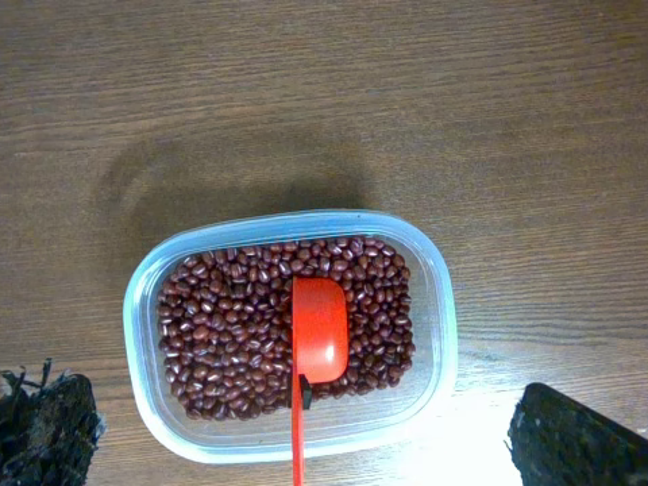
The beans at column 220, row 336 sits 226 millimetres from the camera.
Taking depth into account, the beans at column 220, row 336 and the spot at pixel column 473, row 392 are 177 millimetres apart.
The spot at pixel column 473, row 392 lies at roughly 297 millimetres from the camera.
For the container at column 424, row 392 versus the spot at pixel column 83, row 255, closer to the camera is the container at column 424, row 392.
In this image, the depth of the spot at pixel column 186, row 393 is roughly 226 millimetres.
